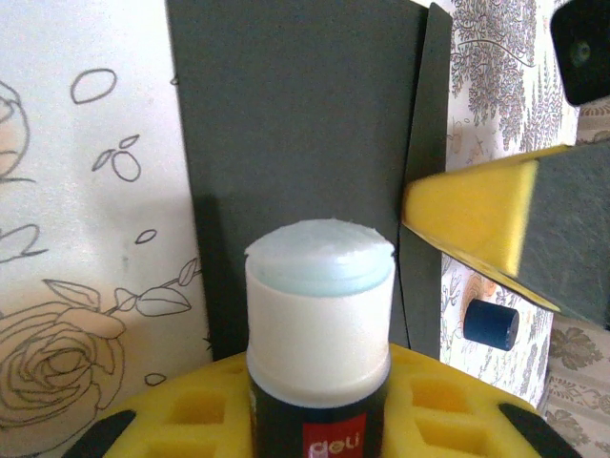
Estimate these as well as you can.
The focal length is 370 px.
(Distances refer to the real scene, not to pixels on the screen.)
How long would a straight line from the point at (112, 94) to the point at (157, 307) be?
4.1 centimetres

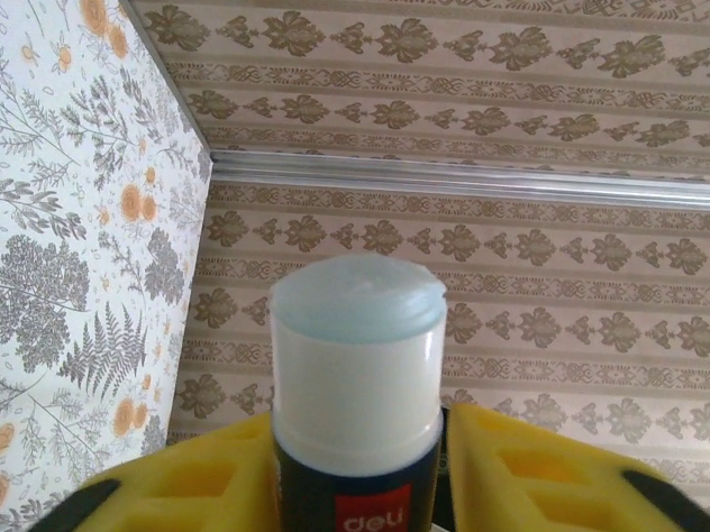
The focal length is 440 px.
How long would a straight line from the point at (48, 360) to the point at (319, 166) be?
52.6 centimetres

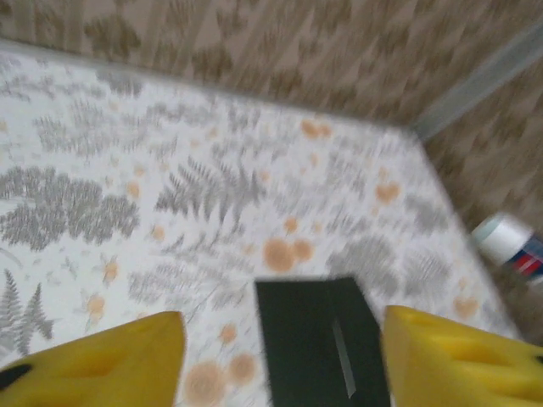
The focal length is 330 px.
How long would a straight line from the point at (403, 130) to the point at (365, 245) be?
40.7 centimetres

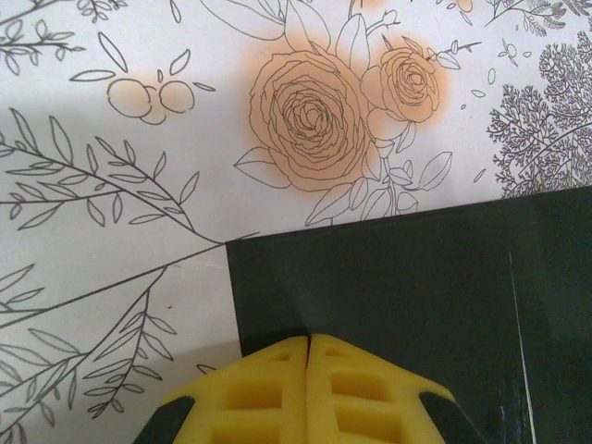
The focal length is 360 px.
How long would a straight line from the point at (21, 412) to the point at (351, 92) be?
11.1 centimetres

